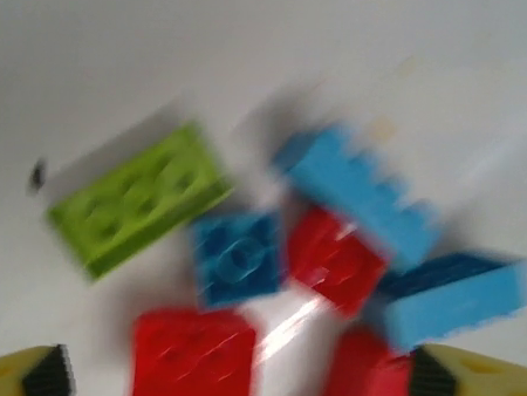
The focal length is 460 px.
> If this photo were mirrored horizontally, which would appear on the right, the dark blue square brick at <239, 257> or the lime green brick at <141, 204>?
The lime green brick
> If someone accidentally deleted half the image and the lime green brick at <141, 204> survived, which half went, right or left?
Right
